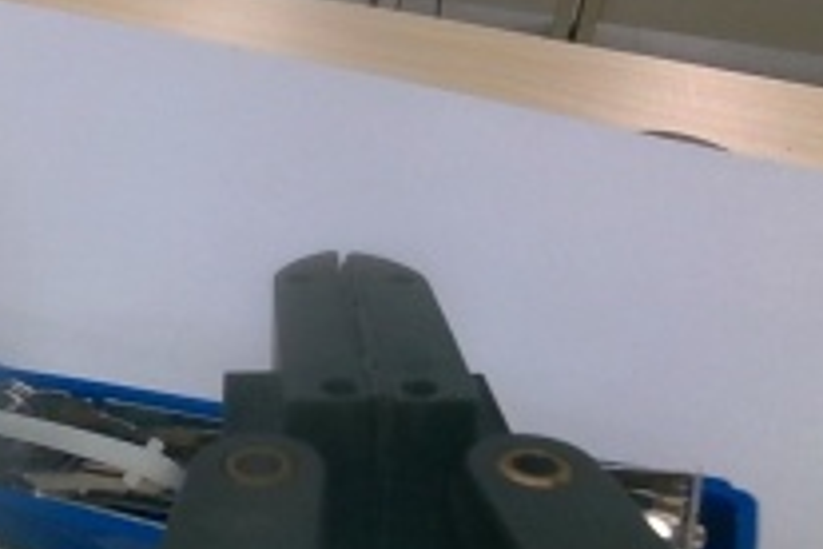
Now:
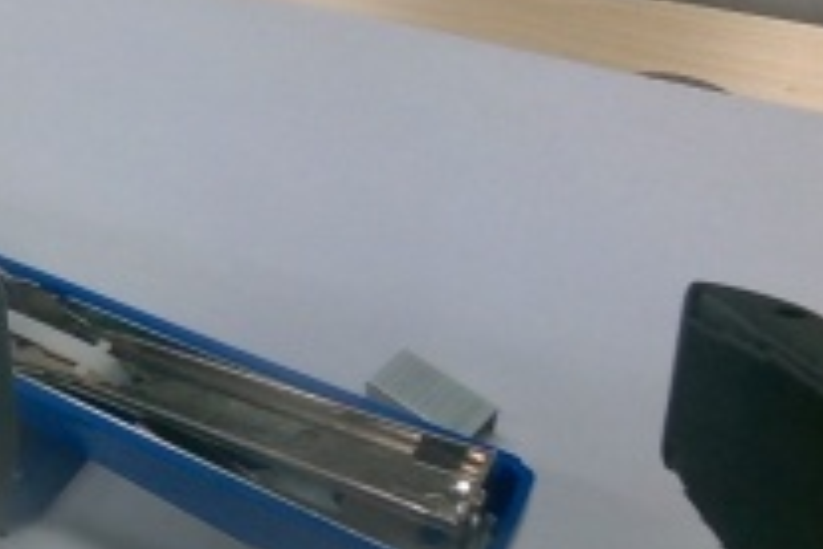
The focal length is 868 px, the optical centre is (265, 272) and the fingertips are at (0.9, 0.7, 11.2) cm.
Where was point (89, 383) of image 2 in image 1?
[145, 494]
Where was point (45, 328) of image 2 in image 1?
[87, 435]
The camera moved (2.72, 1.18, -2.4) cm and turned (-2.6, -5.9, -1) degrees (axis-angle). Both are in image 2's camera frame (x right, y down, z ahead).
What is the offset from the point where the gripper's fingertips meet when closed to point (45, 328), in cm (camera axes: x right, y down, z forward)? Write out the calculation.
Match in image 1: (87, 435)
Lens distortion: small
With the camera's turn undone = (87, 435) rotated by (2.6, 5.9, 1) degrees = (177, 390)
Disparity in x = 177 - 45 = 132 px
Pixels from centre = 177 - 265 = -88 px
Depth = (focal length · move right - pixels from centre · move ahead) / disparity = (868 · 2.72 - (-88) · (-2.4)) / 132 = (2360.96 - 211.2) / 132 = 2149.76 / 132 = 16.3 cm
Right of the camera = (x - centre x) · depth / focal length = (45 - 265) · 16.3 / 868 = -4.1 cm
Down from the camera = (y - centre y) · depth / focal length = (328 - 272) · 16.3 / 868 = 1.1 cm
Offset = (right, down, depth) - fingertips = (-4.1, 1.1, 16.3) - (0.9, 0.7, 11.2) = (-5.0, 0.4, 5.1) cm
Would the fingertips close on that exact spot? no
